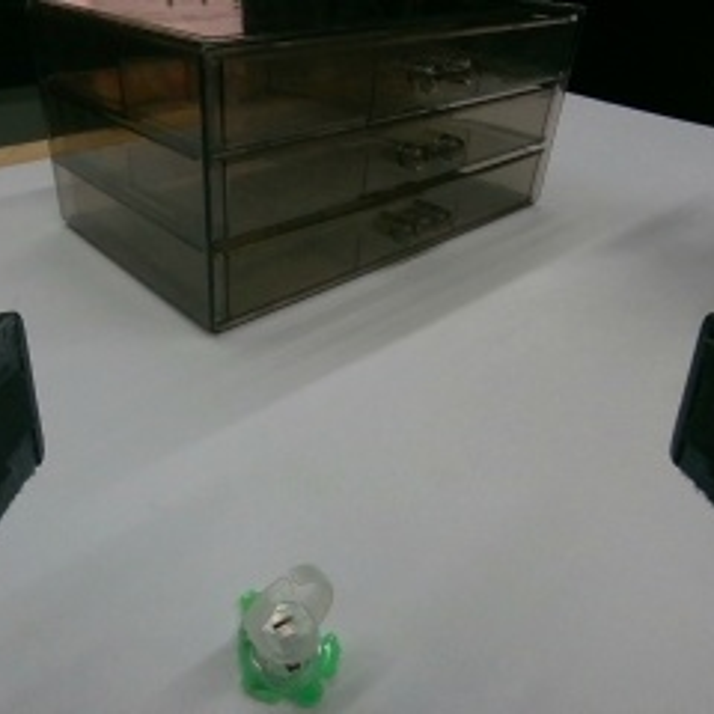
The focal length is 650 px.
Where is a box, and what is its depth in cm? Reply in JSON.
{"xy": [284, 144], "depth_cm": 22.9}
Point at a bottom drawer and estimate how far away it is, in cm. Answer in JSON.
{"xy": [284, 266], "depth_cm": 25.8}
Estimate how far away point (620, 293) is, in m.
0.30
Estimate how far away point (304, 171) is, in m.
0.24
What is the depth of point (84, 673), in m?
0.14
